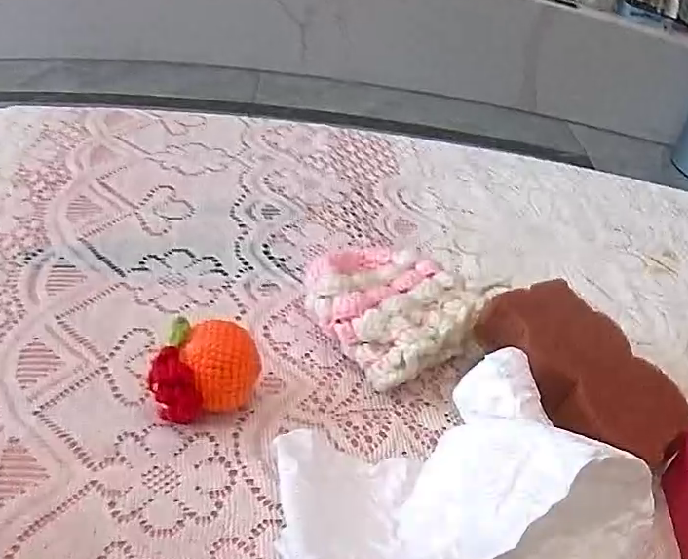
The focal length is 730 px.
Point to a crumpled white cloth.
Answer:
(469,499)

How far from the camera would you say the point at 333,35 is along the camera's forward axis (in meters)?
1.655

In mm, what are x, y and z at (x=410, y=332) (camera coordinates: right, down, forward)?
(32, 25, 353)

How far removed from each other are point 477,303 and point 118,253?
8.35 inches

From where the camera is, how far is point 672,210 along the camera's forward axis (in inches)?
23.52

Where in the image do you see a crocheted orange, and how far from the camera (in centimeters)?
(215, 368), 31.9 centimeters

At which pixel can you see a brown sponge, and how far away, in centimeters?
(591,373), 34.0 centimeters

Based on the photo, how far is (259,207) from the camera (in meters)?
0.476

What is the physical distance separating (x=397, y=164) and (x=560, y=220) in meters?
0.133

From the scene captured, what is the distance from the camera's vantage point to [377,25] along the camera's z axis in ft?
5.394

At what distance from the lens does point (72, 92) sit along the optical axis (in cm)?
151.2

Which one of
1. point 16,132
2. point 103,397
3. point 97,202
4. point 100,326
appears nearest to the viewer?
point 103,397

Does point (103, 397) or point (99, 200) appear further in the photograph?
point (99, 200)

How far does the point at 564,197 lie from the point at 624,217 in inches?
2.04

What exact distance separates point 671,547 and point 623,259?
0.825 ft

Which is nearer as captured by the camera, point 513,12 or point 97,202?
point 97,202

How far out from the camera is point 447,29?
5.406 ft

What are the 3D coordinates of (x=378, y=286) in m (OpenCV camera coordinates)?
(0.018, 0.004, 0.388)

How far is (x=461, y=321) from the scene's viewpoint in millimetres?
369

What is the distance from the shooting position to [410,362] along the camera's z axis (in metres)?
0.351
